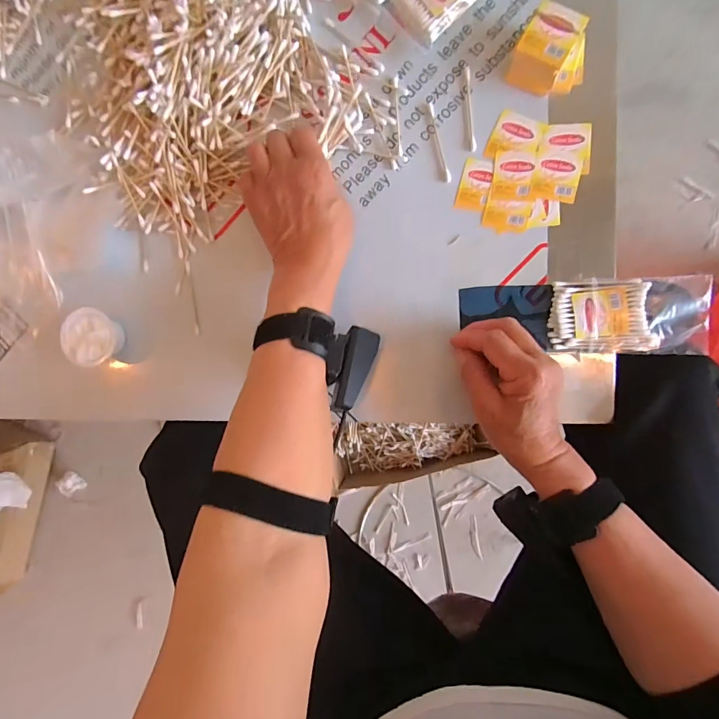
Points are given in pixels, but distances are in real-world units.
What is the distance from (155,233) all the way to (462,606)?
47.9cm

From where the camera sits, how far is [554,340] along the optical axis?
1.168 ft

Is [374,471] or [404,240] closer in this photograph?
[404,240]

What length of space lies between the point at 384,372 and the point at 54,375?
0.344 m

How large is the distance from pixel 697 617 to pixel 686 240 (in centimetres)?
74.1

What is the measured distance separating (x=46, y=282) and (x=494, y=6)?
49.1cm

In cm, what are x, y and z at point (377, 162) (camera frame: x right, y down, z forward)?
(1.7, -18.1, 37.0)

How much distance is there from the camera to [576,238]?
0.352 meters

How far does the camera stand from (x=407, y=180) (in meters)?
0.368

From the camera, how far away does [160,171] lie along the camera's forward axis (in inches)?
14.60

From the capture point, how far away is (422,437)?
0.777 metres

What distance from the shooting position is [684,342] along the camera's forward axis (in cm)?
34.3

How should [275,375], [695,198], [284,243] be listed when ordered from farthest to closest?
[695,198]
[284,243]
[275,375]

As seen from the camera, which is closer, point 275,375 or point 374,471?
point 275,375

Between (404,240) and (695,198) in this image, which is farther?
(695,198)

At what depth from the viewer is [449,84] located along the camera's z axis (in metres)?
0.361

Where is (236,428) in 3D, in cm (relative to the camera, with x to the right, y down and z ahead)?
(-8.0, 4.5, 26.3)

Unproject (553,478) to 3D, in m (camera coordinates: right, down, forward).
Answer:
(0.146, 0.090, 0.302)

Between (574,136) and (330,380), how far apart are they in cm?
29.9

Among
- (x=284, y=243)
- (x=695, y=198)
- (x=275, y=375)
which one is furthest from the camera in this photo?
(x=695, y=198)

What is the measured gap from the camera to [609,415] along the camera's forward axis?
35.5cm

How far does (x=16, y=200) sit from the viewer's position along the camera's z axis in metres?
0.392

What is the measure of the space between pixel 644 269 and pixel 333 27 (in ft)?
2.224
